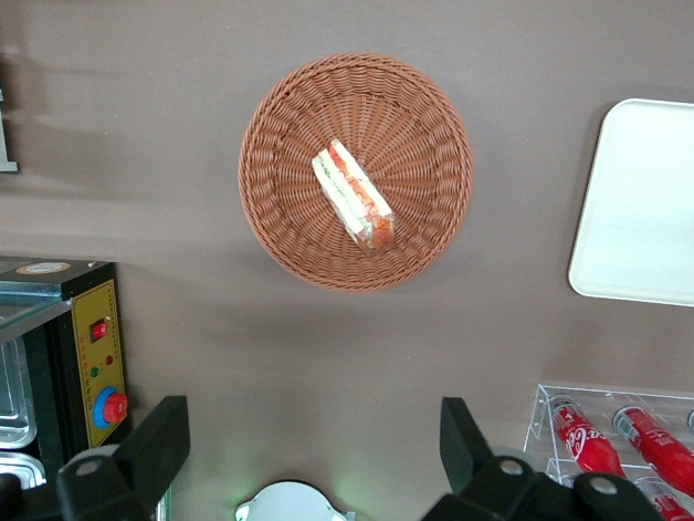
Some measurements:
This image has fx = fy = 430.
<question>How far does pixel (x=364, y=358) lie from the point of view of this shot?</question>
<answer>~65.5 centimeters</answer>
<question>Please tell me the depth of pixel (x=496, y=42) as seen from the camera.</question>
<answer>~53.8 centimeters</answer>
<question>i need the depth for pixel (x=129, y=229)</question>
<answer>~62.3 centimeters</answer>
